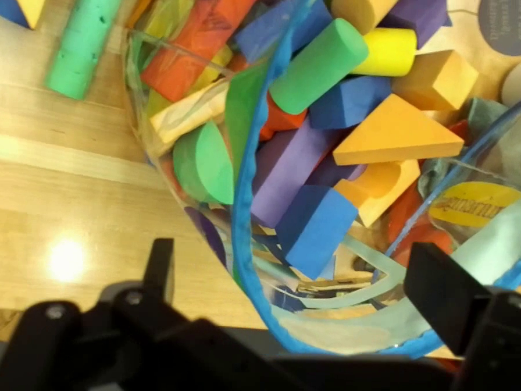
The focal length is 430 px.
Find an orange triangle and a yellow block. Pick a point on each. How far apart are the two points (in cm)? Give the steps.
Orange triangle: pixel (397, 133), depth ≈ 36.0 cm
Yellow block: pixel (389, 52), depth ≈ 34.8 cm
Difference in the image plane ≈ 6.5 cm
Depth difference = 36.0 - 34.8 = 1.2 cm
Total distance = √(difference in the image plane² + depth difference²) = √(6.5² + 1.2²) = 6.6 cm
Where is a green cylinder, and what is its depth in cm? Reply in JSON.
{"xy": [318, 67], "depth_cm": 32.1}
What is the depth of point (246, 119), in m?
0.191
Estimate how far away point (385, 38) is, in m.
0.346
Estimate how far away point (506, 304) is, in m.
0.114
